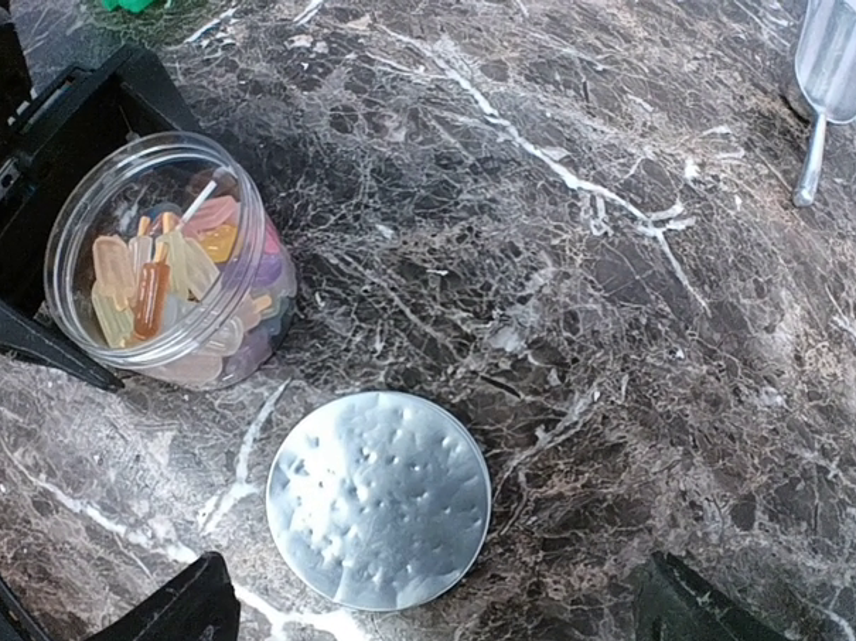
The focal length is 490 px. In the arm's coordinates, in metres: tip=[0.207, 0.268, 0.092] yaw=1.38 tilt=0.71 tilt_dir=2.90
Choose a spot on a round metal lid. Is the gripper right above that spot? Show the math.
Round metal lid: at (379, 498)
Spot straight below the gripper: (427, 538)
Offset right in the image ≈ -0.017 m
Offset up in the image ≈ 0.015 m
Image right, in the arm's axes = (cos(yaw), sin(yaw)) = (cos(1.38), sin(1.38)) = (0.190, 0.982)
Image up, in the arm's axes = (-sin(yaw), cos(yaw)) = (-0.982, 0.190)
Move = offset right * image right + offset up * image up = -0.017 * (0.190, 0.982) + 0.015 * (-0.982, 0.190) = (-0.018, -0.014) m
Target = tip + move = (0.207, 0.268) + (-0.018, -0.014) = (0.189, 0.254) m
Length of the move = sqrt((-0.018)^2 + (-0.014)^2) = 0.023 m
Lined up (within 0.02 m)? 0.023 >= 0.02, so no
